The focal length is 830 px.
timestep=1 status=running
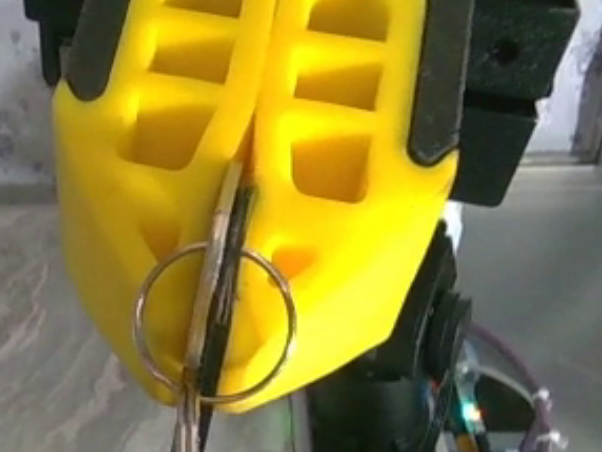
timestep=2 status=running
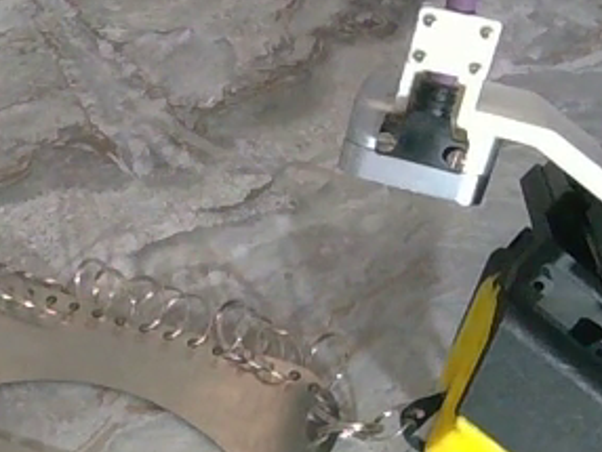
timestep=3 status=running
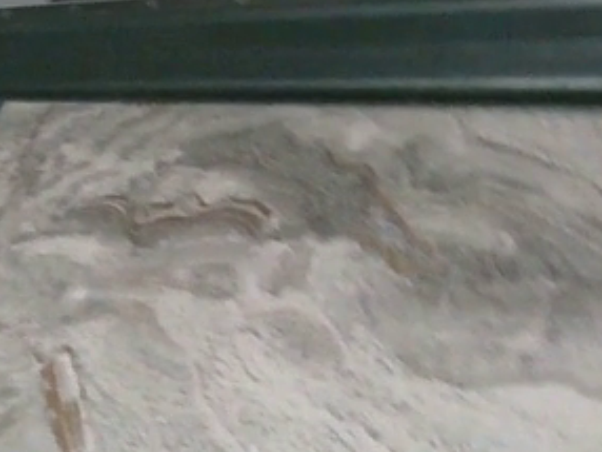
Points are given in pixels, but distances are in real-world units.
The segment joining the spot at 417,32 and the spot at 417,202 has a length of 6 centimetres.
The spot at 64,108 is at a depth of 36 centimetres.
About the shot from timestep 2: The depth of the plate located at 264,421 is 30 centimetres.
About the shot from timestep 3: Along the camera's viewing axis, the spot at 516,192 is 26 centimetres out.
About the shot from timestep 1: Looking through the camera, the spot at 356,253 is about 10 centimetres away.
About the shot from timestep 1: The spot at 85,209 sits 10 centimetres from the camera.
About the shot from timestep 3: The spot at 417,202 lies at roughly 27 centimetres from the camera.
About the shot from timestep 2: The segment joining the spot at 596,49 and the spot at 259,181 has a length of 22 centimetres.
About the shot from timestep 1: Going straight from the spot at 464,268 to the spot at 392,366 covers 23 centimetres.
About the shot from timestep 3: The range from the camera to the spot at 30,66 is 36 centimetres.
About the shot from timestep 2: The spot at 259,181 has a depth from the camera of 38 centimetres.
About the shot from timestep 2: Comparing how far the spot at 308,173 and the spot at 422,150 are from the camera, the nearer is the spot at 422,150.
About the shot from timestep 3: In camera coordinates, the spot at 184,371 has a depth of 25 centimetres.
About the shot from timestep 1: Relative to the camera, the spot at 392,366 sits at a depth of 43 centimetres.
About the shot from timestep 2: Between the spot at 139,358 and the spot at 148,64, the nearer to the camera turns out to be the spot at 139,358.
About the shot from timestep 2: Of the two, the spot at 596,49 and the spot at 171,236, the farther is the spot at 596,49.
